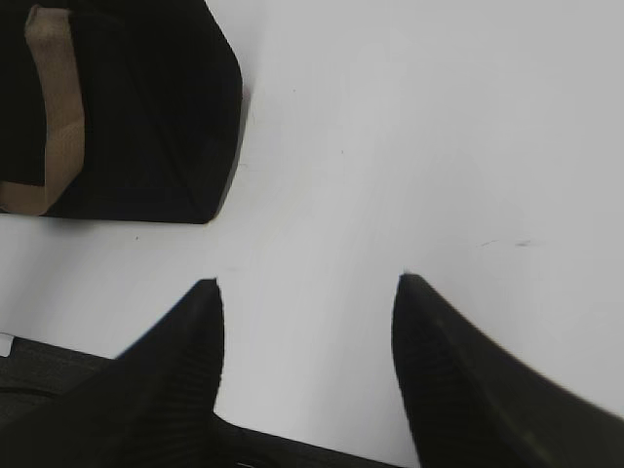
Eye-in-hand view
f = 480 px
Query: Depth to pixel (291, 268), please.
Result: 400 mm
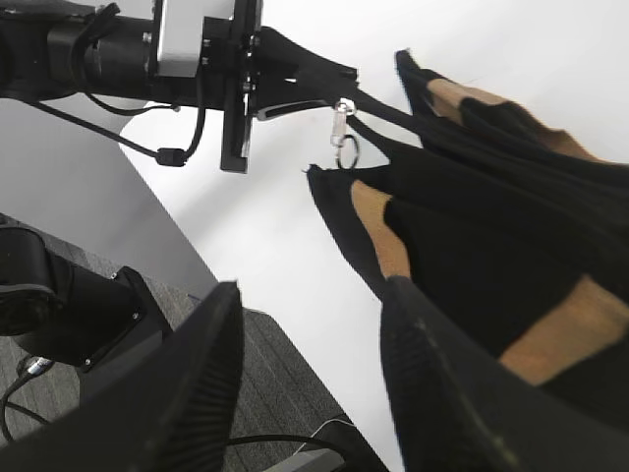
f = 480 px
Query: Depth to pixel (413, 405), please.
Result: 93 mm
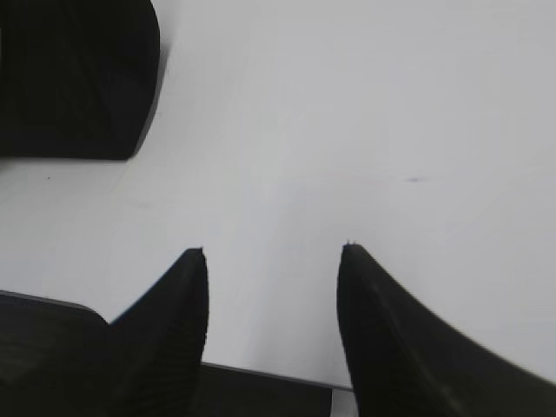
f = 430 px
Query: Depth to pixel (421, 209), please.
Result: 368 mm
